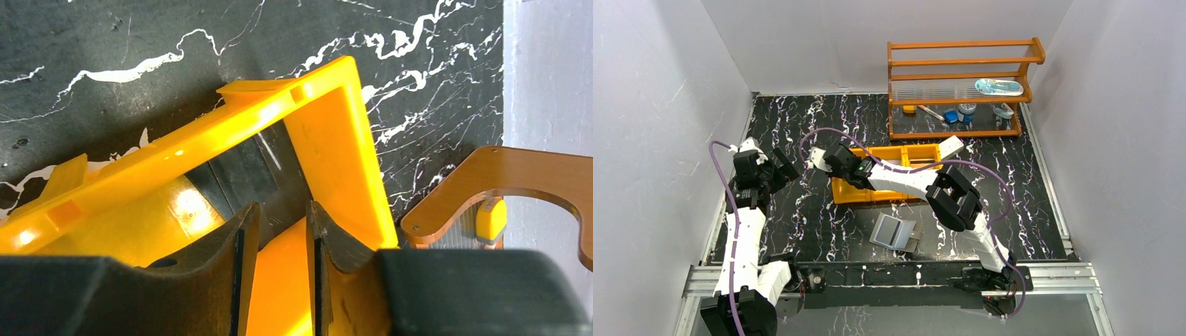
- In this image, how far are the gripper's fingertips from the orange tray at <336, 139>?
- approx. 4.6 cm
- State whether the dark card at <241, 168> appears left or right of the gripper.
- left
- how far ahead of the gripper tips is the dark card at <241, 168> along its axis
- approx. 4.6 cm
